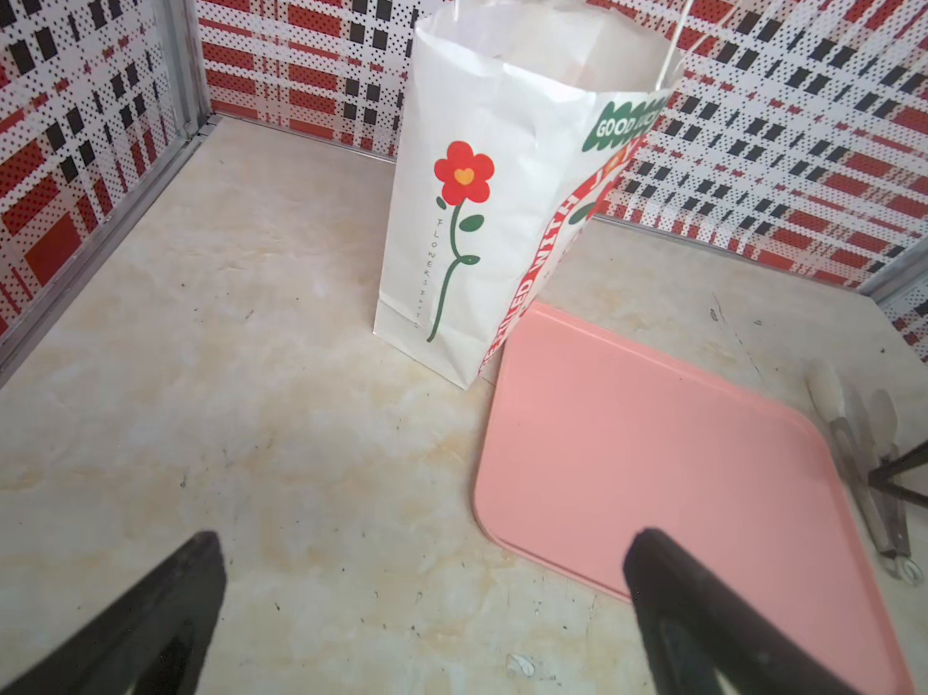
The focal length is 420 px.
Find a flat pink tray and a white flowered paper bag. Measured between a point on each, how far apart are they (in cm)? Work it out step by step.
Flat pink tray: pixel (662, 465), depth ≈ 41.5 cm
White flowered paper bag: pixel (493, 194), depth ≈ 27.2 cm
Offset across the image ≈ 28.5 cm
Depth offset = 41.5 - 27.2 = 14.3 cm
Straight-line distance = √(offset across the image² + depth offset²) = √(28.5² + 14.3²) = 31.9 cm
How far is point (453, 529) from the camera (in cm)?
33.4
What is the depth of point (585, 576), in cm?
33.2
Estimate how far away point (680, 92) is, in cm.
58.6
